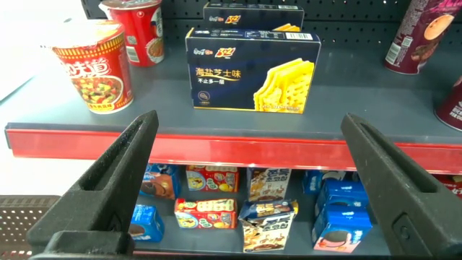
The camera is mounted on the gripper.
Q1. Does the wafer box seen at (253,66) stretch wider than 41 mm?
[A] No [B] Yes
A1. [B]

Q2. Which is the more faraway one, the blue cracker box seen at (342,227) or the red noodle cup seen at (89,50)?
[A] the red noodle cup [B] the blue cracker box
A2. [B]

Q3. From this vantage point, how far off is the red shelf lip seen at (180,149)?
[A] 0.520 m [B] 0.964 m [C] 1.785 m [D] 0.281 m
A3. [D]

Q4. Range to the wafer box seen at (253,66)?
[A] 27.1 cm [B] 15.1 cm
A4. [A]

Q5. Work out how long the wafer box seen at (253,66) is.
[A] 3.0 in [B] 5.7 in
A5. [B]

